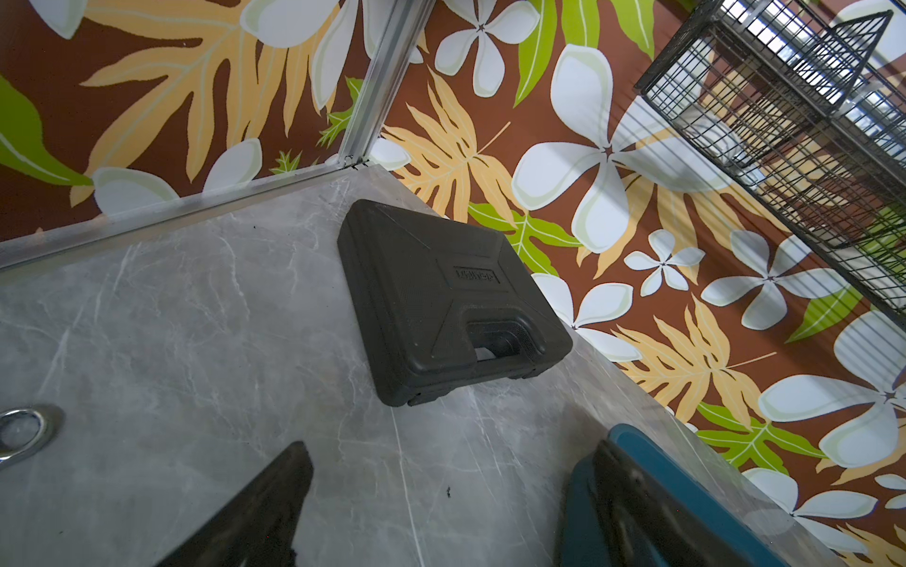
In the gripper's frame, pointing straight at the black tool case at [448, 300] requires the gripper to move down.
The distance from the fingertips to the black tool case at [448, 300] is 0.193 meters.
